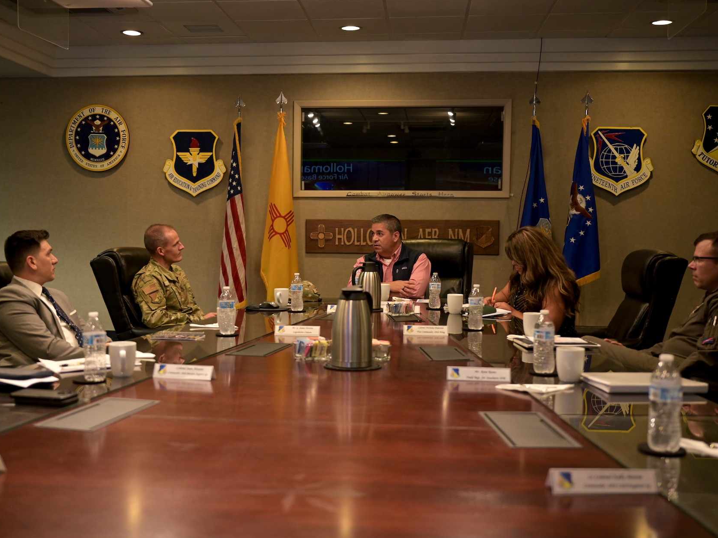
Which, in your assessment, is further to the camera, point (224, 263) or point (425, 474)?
point (224, 263)

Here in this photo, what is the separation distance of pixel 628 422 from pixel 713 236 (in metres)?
1.95

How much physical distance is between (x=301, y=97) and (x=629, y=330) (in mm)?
3632

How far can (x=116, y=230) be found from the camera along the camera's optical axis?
609cm

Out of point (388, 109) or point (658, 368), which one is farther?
point (388, 109)

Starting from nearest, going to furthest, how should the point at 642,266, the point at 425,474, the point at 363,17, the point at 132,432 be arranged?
the point at 425,474, the point at 132,432, the point at 642,266, the point at 363,17

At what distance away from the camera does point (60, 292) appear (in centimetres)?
289

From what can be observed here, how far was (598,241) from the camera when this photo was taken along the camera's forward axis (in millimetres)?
5642

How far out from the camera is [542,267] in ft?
10.7

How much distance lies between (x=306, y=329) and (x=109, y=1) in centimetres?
256

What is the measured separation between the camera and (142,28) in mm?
5399

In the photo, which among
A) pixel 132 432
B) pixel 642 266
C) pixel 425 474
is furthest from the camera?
pixel 642 266

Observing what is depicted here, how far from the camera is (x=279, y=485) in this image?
996 mm

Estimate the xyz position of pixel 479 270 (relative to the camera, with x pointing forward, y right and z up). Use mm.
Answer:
(5907, 1100, -14)

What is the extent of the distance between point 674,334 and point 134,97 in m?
5.09

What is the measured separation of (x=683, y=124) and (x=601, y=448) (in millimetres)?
5394

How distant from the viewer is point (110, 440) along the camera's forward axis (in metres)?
1.21

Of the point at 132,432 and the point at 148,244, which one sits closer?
the point at 132,432

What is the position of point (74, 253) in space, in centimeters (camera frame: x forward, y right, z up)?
(615, -277, 15)

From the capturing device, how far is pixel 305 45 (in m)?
5.84

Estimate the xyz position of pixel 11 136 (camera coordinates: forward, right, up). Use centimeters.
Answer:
(611, -337, 129)

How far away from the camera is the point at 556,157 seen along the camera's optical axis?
19.1 feet

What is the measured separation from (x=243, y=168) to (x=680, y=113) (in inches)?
155
